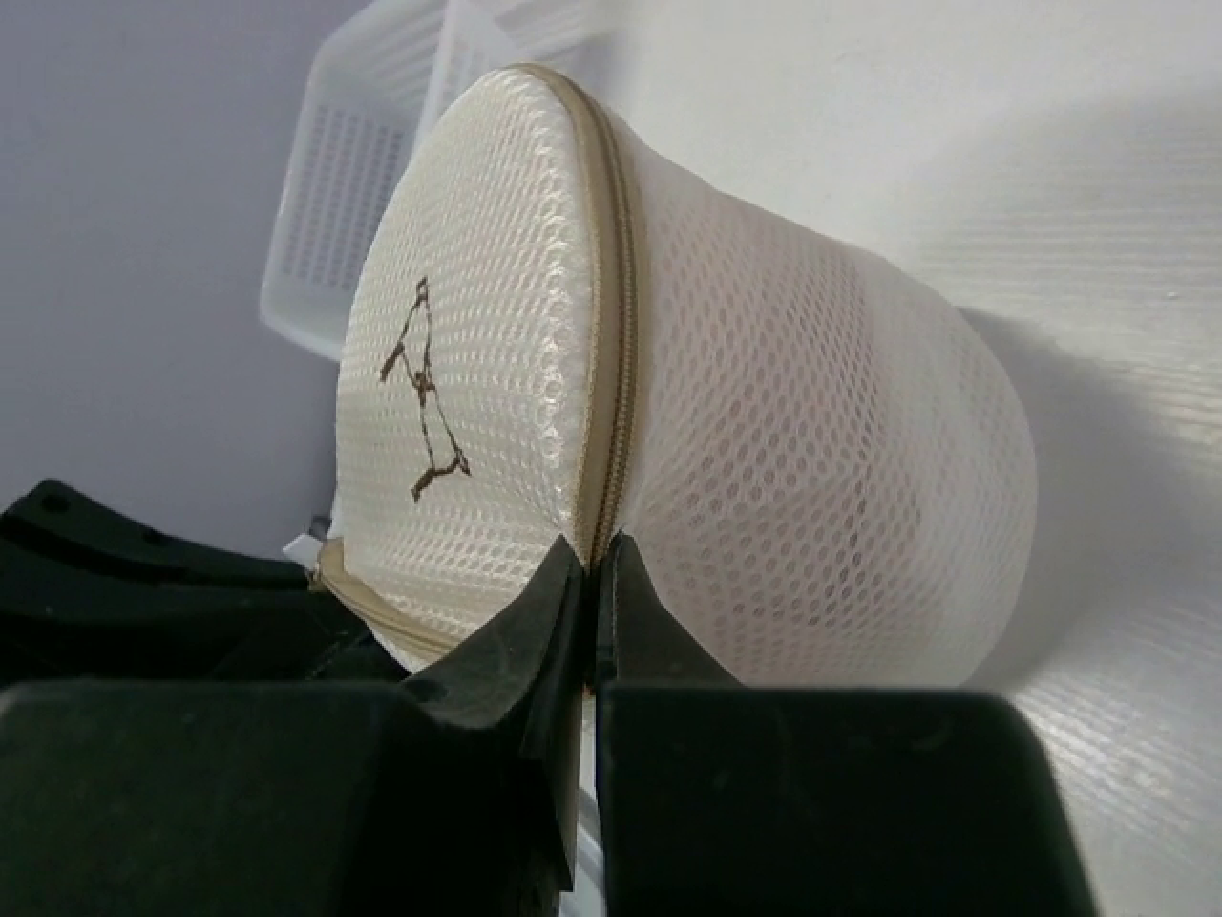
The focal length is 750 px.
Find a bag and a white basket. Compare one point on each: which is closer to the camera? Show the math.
Bag: at (596, 348), depth ≈ 13.0 cm
White basket: at (401, 58), depth ≈ 62.7 cm
Comparison: 13.0 < 62.7
Closer: bag
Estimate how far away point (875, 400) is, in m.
0.17
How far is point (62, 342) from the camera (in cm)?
65.9
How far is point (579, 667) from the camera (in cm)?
8.1
